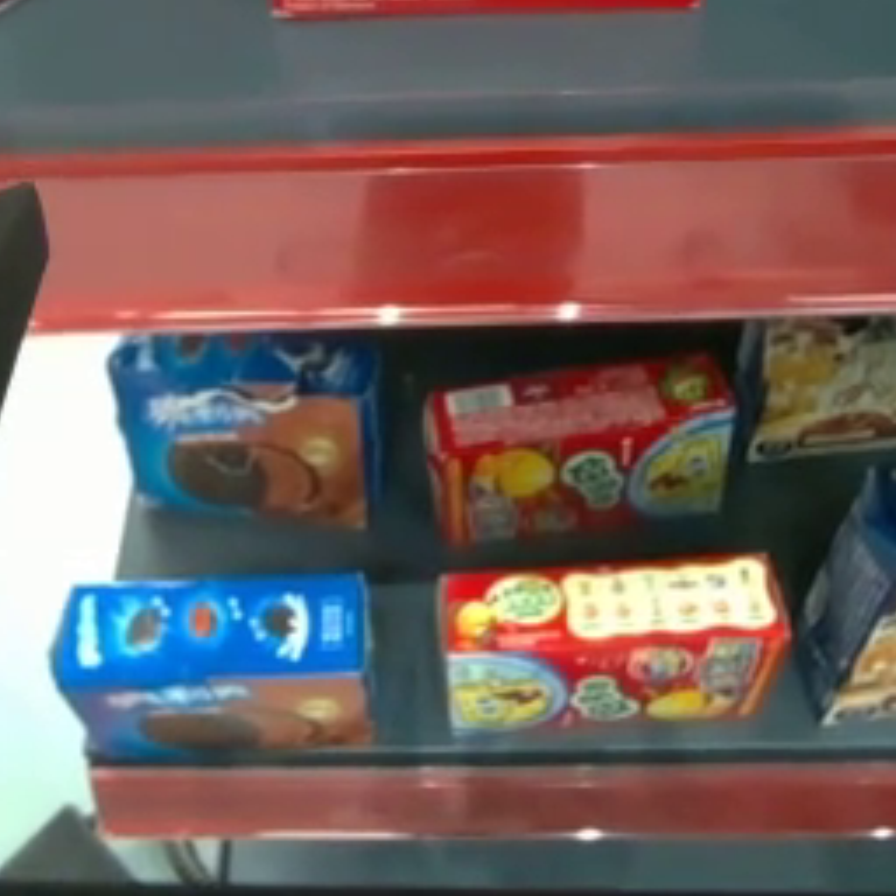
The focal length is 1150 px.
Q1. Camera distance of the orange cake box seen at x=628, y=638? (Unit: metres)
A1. 0.499 metres.

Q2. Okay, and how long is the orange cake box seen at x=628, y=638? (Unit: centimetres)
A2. 15.0 centimetres.

